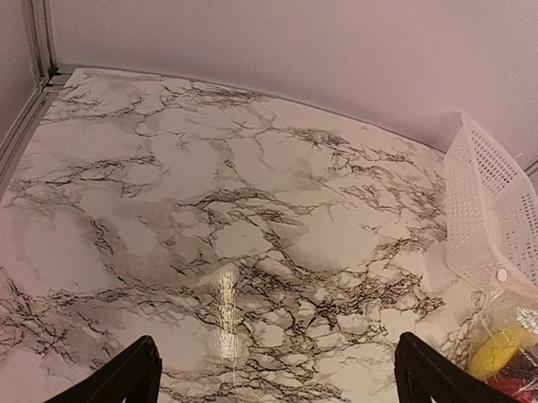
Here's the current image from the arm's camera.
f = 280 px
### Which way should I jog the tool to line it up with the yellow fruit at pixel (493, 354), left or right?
Confirmed: right.

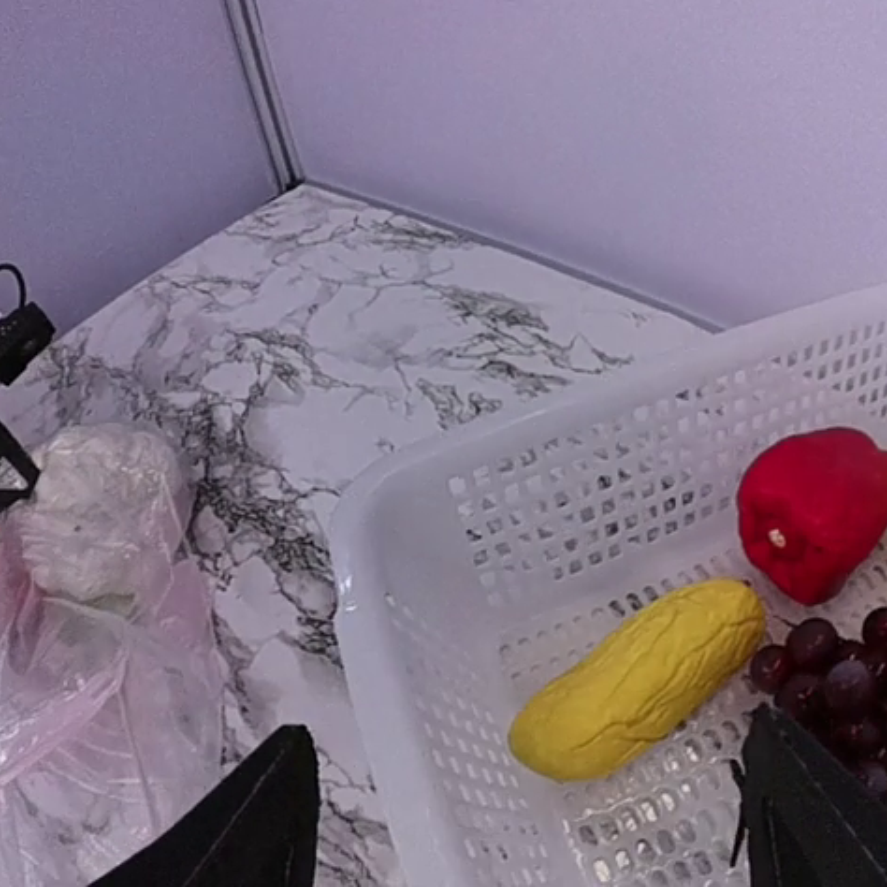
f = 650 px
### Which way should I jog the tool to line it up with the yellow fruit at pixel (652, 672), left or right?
Confirmed: right.

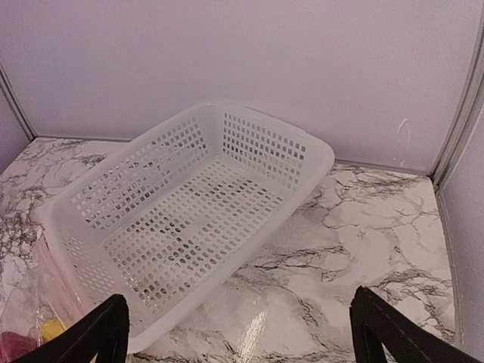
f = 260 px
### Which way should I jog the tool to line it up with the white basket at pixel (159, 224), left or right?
Confirmed: left.

